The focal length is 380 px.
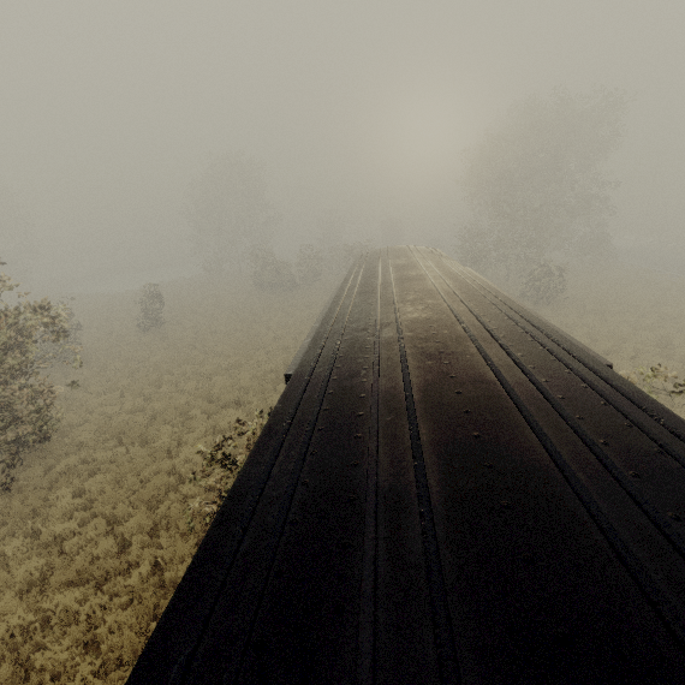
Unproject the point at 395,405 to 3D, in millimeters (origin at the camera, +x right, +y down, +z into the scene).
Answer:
(447, 530, 3249)

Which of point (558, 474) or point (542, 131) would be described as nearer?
point (558, 474)

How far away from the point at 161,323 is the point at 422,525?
96.4ft

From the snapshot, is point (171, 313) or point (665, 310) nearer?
point (665, 310)

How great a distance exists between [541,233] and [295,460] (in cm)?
3415

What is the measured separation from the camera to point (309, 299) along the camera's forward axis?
3298cm

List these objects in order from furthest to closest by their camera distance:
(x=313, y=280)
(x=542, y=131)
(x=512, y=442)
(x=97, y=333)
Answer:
(x=313, y=280)
(x=542, y=131)
(x=97, y=333)
(x=512, y=442)

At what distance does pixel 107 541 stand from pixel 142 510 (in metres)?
0.92

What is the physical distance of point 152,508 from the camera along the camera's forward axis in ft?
34.1

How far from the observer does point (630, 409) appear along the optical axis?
3.19m

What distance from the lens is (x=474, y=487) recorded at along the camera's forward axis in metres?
2.21

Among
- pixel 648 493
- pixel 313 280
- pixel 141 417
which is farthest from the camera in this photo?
pixel 313 280

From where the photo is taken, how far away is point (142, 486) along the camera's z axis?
11.3m

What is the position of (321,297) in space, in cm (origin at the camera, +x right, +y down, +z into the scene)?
(-190, -401, 3399)

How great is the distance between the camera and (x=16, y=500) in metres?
10.1

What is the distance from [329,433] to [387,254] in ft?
37.7

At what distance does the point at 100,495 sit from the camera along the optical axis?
1037 centimetres

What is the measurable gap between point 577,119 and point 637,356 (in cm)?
2463

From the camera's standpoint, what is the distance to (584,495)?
6.78 ft

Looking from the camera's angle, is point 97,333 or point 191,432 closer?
point 191,432

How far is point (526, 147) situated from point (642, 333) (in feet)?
58.6
